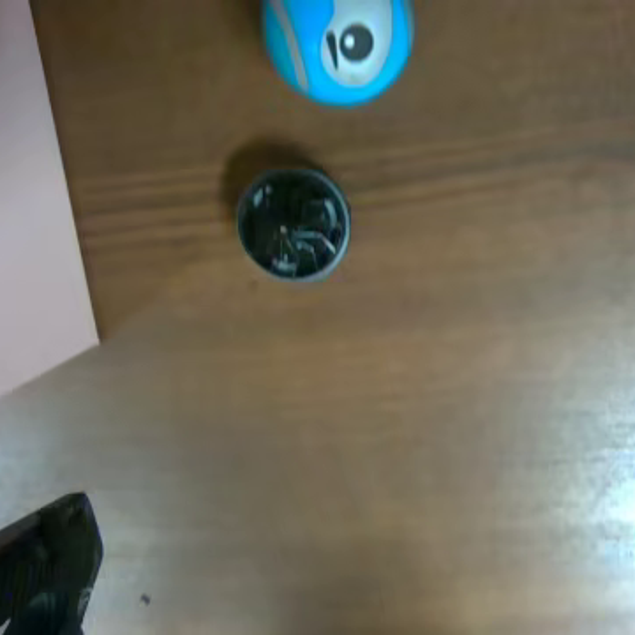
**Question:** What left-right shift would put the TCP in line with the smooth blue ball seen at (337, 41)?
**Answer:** Left 0.6 inches

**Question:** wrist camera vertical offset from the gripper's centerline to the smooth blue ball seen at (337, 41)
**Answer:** Up 3.0 inches

